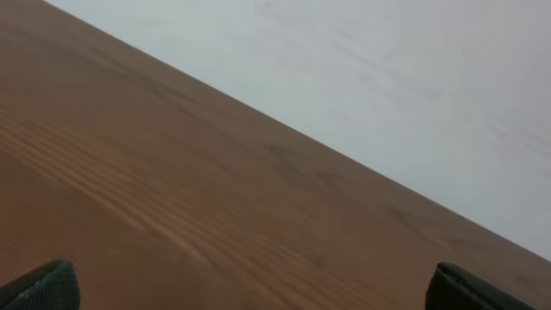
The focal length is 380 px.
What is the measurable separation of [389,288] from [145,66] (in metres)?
0.461

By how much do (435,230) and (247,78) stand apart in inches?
14.78

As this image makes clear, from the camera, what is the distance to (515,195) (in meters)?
0.649

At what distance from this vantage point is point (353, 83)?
624 millimetres

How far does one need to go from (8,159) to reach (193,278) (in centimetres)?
19.0

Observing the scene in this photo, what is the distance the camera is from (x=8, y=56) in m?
0.439

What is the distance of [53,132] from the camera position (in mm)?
367

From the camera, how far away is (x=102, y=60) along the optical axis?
538mm

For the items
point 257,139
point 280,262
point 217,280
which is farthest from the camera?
point 257,139

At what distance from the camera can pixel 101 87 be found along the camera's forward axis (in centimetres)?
47.6

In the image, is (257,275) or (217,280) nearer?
(217,280)

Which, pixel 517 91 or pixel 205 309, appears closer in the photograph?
pixel 205 309

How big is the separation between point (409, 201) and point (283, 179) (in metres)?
0.230

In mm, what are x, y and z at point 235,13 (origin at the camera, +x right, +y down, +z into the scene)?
(-66, -230, 612)

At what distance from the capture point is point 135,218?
32.5 cm

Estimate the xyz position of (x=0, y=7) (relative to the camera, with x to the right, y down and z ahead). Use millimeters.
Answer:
(-410, -220, 532)

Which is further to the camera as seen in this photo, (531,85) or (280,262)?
(531,85)

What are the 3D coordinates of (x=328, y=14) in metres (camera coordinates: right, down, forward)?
(0.081, -0.217, 0.590)

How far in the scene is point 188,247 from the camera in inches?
12.87

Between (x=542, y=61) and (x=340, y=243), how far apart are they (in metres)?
0.412

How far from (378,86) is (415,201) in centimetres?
19.0

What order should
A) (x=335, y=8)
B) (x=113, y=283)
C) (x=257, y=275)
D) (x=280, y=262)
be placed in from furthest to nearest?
(x=335, y=8) > (x=280, y=262) > (x=257, y=275) > (x=113, y=283)

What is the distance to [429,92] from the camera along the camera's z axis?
2.000ft
